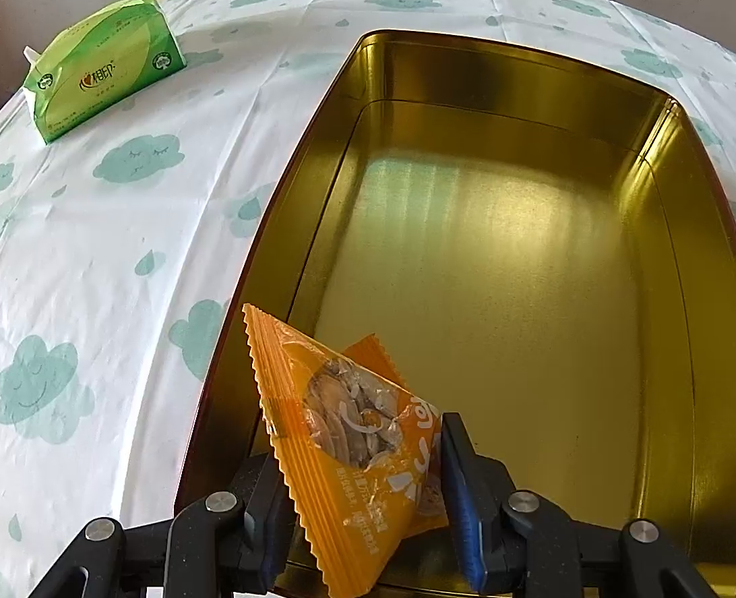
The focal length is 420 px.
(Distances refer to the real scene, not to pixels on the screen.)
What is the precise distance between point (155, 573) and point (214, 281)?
0.431ft

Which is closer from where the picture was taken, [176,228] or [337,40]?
[176,228]

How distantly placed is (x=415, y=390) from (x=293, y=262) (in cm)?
6.5

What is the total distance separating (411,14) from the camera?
0.296 metres

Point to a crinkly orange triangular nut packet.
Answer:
(350, 447)

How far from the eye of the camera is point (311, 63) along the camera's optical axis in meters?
0.257

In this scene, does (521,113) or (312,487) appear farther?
(521,113)

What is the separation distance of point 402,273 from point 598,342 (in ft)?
0.286

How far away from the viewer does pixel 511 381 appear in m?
0.146

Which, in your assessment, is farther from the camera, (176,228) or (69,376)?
(176,228)

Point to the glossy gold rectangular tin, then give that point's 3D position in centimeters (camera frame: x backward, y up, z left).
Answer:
(707, 292), at (-13.4, 0.5, -14.5)

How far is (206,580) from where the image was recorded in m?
0.054

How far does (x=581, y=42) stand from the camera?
278mm

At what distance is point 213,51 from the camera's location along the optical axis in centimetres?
28.4

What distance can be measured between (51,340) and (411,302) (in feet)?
0.585

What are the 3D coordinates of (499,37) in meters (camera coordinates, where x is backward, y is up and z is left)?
(-0.273, 0.210, -0.103)

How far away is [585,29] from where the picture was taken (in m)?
0.294

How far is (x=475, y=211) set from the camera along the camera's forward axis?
185 millimetres

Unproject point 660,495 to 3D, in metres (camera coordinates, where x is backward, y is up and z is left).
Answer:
(-0.119, -0.075, -0.114)
